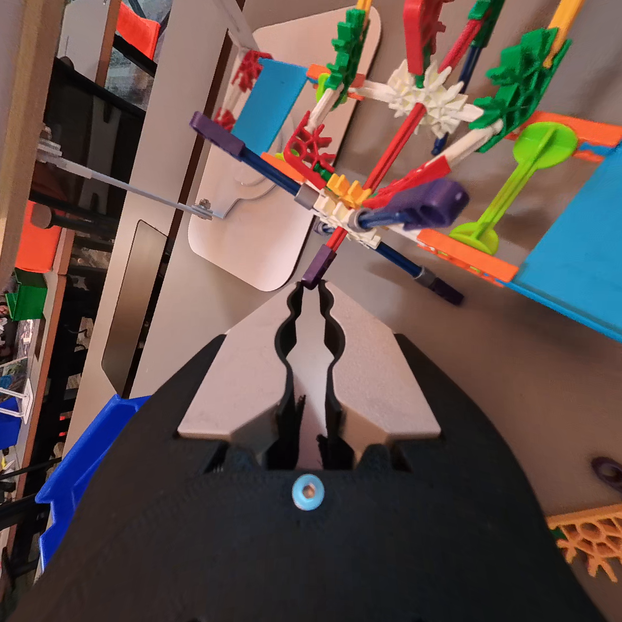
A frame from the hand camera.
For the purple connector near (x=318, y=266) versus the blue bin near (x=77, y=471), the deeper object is the blue bin.
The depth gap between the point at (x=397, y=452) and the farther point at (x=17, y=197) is 60 mm.
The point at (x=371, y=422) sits 65 mm from the camera.
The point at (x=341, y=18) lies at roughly 202 mm from the camera.
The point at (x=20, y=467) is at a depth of 1498 mm.
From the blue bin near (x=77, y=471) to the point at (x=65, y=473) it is 10 mm.
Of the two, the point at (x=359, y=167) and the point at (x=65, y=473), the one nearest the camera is the point at (x=359, y=167).
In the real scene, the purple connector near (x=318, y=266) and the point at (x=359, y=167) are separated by 108 mm, point to point.
